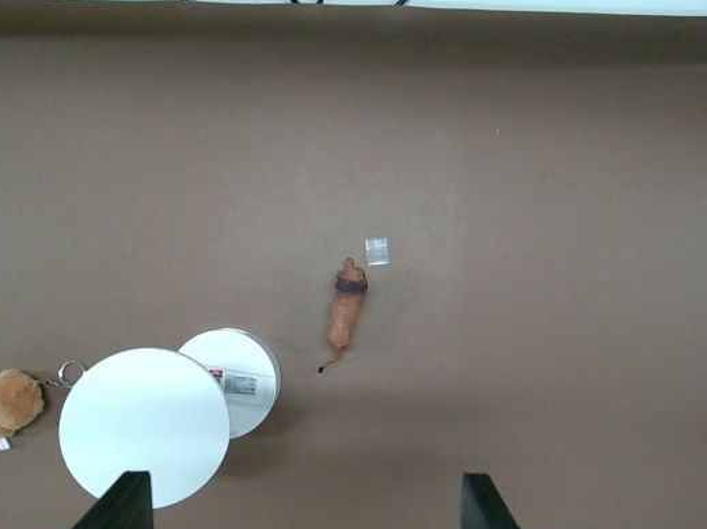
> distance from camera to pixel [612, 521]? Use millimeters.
588 mm
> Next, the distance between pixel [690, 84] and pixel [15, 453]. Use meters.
0.880 m
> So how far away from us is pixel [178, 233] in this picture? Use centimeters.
59.4 cm
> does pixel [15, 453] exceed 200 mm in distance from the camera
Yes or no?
yes
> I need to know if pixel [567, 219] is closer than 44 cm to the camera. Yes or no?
no
